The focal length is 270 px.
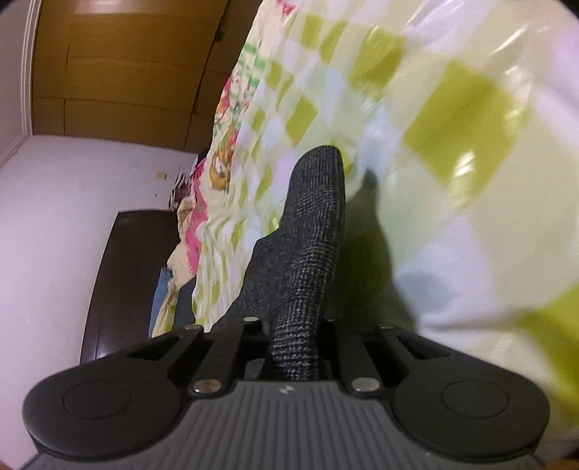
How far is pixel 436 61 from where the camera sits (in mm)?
111

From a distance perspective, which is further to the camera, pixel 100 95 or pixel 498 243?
pixel 100 95

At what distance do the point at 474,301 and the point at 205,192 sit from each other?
41.76 inches

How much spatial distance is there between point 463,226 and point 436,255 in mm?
19

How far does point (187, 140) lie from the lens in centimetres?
223.2

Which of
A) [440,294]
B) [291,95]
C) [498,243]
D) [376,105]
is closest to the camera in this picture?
[498,243]

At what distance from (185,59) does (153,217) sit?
128.0cm

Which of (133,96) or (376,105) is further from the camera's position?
(133,96)

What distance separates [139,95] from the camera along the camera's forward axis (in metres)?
1.779

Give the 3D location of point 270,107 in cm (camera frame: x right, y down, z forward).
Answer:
(-2.9, -25.2, 44.7)

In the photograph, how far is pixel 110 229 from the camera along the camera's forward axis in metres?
1.559

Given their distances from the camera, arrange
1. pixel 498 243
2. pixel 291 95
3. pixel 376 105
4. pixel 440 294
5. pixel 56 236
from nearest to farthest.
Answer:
pixel 498 243 < pixel 440 294 < pixel 376 105 < pixel 291 95 < pixel 56 236

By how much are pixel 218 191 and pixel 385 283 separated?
33.32 inches

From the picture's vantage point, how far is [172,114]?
1986 mm

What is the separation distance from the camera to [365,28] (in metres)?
0.176

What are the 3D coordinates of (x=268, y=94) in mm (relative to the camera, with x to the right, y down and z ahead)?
(-34, -292, 463)

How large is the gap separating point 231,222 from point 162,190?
1.704 m

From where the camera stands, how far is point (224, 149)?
764 mm

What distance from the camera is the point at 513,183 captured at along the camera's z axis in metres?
0.073

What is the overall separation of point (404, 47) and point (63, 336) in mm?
1704

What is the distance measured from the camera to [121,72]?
1.559 meters

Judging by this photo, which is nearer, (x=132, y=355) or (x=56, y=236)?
(x=132, y=355)

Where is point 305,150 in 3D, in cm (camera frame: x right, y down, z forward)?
(2.0, -10.0, 27.0)
